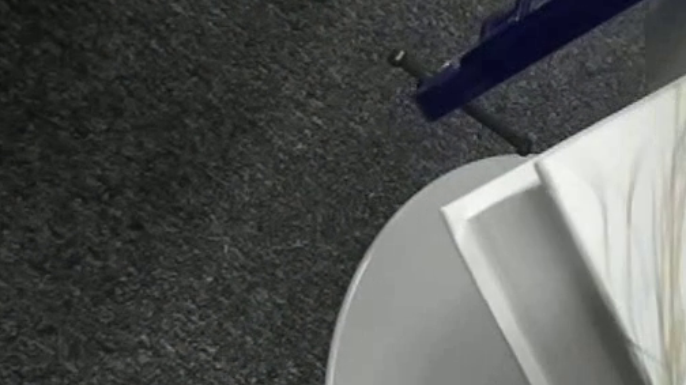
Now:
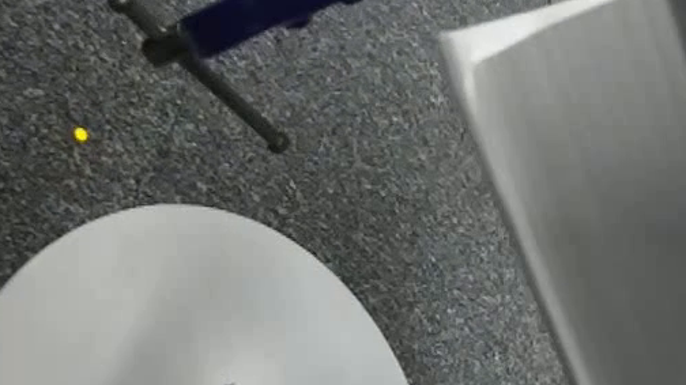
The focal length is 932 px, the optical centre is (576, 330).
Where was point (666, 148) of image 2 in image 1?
[564, 278]
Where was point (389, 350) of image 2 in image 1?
out of view
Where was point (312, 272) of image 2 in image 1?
hidden
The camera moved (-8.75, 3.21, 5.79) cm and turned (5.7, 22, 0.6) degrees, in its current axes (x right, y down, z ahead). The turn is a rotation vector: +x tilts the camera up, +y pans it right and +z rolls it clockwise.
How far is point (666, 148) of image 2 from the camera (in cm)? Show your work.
In image 1: (564, 278)
Lens distortion: small
Corrected for the turn = (564, 278) rotated by (-5.7, -22, -0.6) degrees = (185, 374)
Shift in x = 185 - 666 = -481 px
Pixels from centre = 185 - 576 = -391 px
Depth = (focal length * move right - pixels from centre * move ahead) / shift = (932 * (-8.75) - (-391) * 5.79) / (-481) = (-8155 - (-2263.89)) / (-481) = -5891.11 / (-481) = 12.2 cm
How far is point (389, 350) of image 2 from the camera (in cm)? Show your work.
In image 1: out of view, so can't triangulate
Depth by eye ~ 129.1 cm
